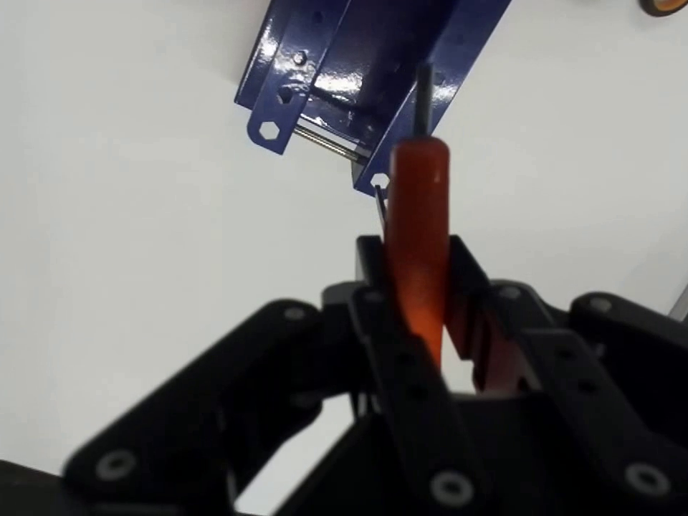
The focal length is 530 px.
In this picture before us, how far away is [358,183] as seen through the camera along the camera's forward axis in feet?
1.17

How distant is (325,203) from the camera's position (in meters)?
0.40

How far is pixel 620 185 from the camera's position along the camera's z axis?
0.38m

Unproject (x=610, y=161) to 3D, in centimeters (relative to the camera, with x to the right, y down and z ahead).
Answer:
(18.5, -6.7, 36.7)

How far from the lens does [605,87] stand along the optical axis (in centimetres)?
34.4

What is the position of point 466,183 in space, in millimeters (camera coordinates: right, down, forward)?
(88, -54, 381)

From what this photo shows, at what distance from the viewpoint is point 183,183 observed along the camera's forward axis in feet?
1.30

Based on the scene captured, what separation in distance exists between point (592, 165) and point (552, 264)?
0.264 ft

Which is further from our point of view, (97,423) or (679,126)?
(97,423)

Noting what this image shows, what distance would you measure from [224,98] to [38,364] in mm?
324

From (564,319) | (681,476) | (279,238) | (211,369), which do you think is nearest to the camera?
(681,476)

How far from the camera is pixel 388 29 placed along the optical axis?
0.33m

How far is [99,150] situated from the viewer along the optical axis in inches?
15.34

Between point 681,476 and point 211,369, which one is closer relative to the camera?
point 681,476

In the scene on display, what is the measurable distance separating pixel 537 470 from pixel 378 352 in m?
0.03

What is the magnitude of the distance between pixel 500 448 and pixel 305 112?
12.03 inches

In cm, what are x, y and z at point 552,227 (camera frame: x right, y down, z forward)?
(15.6, -2.3, 39.5)

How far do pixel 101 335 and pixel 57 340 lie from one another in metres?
0.04

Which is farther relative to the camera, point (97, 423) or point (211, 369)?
point (97, 423)

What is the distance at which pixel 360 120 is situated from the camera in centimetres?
35.8

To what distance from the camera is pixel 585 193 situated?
0.38 m

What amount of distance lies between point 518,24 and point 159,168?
267 mm

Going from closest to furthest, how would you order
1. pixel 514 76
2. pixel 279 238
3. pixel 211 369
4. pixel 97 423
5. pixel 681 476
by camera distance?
pixel 681 476, pixel 211 369, pixel 514 76, pixel 279 238, pixel 97 423
